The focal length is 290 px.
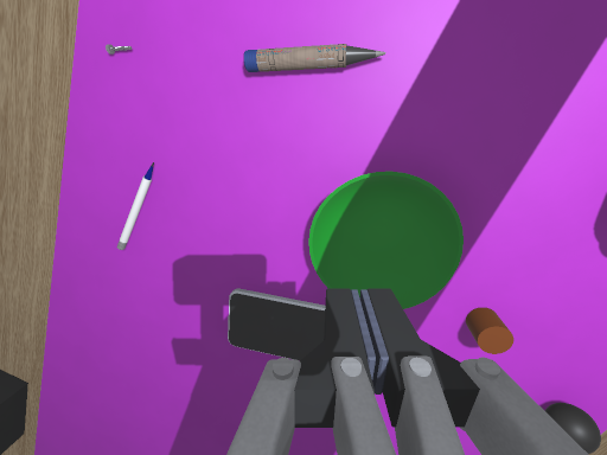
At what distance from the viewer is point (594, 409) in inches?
11.15

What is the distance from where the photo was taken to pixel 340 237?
0.269 metres

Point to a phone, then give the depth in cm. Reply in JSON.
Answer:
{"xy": [274, 324], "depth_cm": 30.7}

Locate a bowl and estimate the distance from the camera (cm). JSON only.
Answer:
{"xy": [387, 237], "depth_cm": 26.3}

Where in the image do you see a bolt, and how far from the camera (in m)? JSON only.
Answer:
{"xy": [113, 49], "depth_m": 0.253}

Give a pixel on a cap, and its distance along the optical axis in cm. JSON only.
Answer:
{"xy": [489, 331], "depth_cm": 24.6}

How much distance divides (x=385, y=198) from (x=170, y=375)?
0.340 m

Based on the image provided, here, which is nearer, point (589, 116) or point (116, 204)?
point (589, 116)

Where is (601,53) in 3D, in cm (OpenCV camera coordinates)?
(20.7, -12.0, 20.2)

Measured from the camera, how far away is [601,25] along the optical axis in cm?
19.7

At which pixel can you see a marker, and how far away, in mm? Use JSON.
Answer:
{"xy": [306, 57], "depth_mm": 220}

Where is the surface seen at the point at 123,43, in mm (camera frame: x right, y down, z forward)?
(-157, -161, 255)

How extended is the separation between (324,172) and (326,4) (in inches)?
4.97

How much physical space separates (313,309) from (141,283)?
19.9 centimetres

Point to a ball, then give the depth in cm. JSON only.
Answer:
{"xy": [576, 424], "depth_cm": 25.7}

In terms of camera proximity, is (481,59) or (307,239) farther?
(307,239)

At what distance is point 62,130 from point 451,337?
174.1 cm

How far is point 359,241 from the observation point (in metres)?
0.268

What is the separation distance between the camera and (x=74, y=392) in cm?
41.1

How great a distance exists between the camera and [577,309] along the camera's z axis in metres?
0.257

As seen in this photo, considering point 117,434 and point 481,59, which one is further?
point 117,434

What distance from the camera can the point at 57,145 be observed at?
1.375 metres

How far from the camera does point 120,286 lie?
0.338 metres
